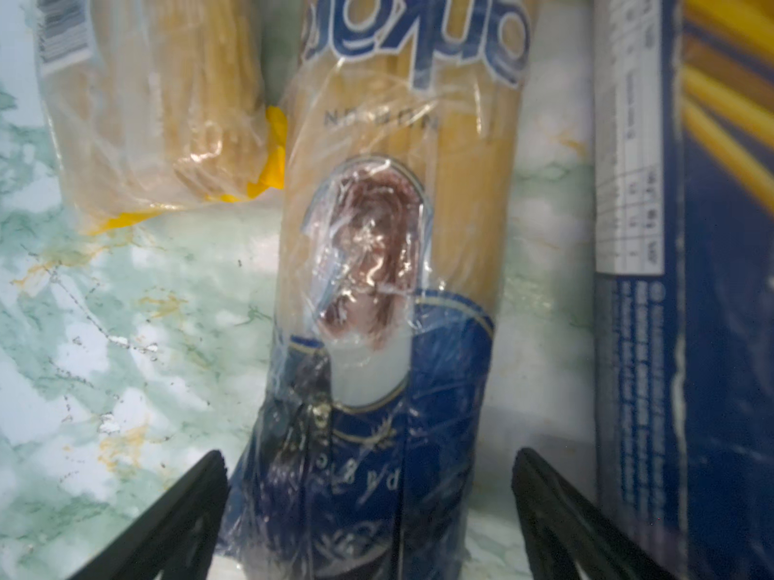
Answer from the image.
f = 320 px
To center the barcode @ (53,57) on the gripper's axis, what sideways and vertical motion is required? The in-plane displacement from the gripper axis to the barcode @ (53,57) amounts to 8.8 cm to the left and 9.9 cm up.
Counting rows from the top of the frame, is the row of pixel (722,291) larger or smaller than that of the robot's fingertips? The row number is smaller for pixel (722,291).
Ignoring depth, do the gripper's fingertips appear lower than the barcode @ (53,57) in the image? Yes.
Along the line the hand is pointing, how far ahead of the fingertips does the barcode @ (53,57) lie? About 4.9 cm along the axis.
